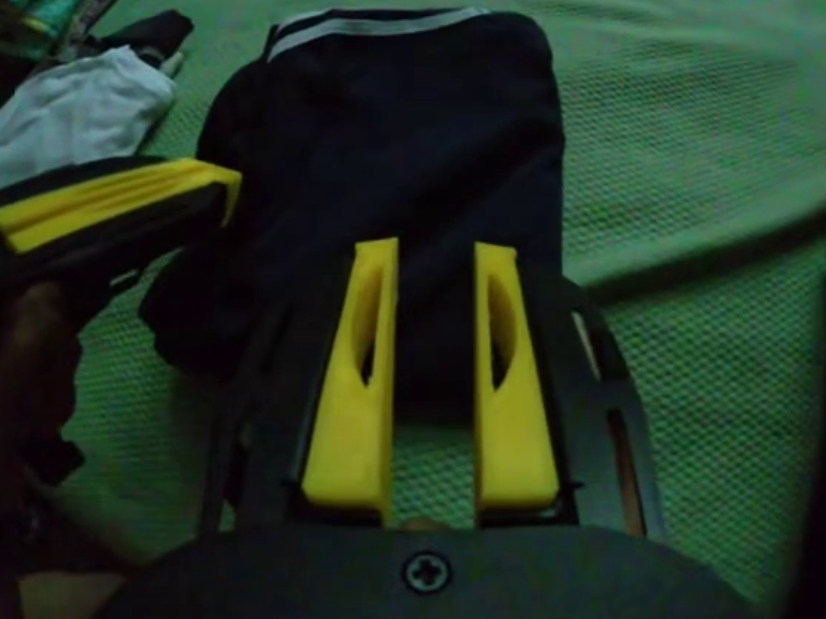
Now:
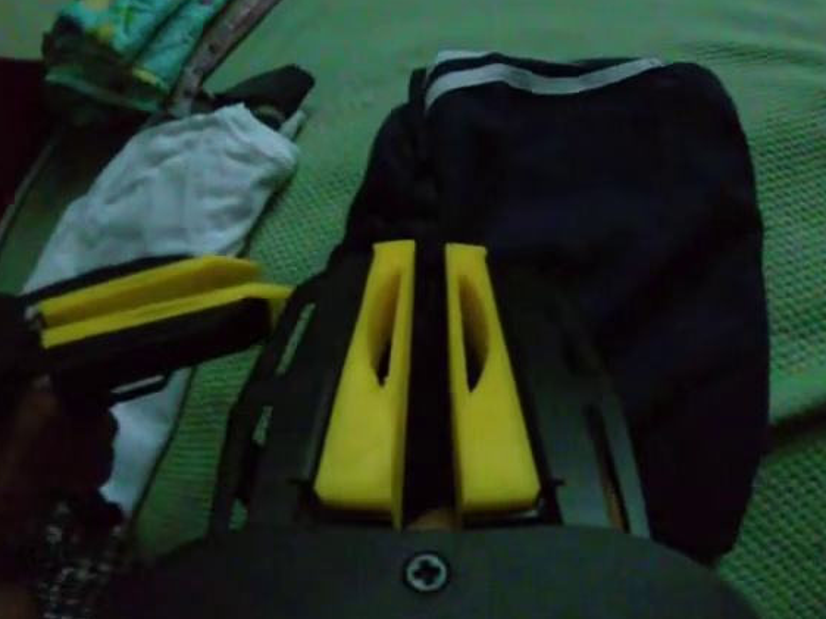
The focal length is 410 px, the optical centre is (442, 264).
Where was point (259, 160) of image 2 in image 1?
[141, 95]
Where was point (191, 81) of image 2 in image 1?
[77, 28]
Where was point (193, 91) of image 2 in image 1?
[79, 38]
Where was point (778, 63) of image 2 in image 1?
[606, 18]
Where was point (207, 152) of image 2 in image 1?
[94, 89]
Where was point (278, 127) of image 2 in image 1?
[159, 65]
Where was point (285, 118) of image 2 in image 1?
[165, 58]
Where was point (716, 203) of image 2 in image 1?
[517, 120]
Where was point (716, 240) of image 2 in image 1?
[516, 148]
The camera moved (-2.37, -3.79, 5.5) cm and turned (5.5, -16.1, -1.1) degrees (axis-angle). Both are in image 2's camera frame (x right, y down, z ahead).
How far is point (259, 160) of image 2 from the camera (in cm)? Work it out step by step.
In image 1: (141, 95)
Lens distortion: too large to triangulate
Depth by eye ≈ 30.6 cm
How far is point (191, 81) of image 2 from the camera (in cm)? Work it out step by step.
In image 1: (77, 28)
Lens distortion: too large to triangulate
Depth by eye ≈ 49.8 cm
